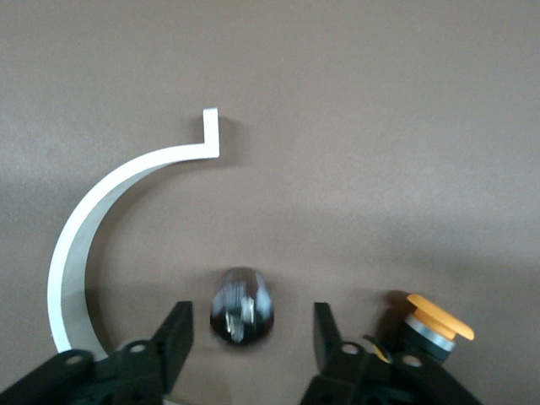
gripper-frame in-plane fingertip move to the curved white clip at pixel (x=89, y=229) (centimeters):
left: 8.6 / up: 5.0
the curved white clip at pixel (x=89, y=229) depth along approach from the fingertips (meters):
0.010
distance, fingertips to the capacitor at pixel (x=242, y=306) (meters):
0.025
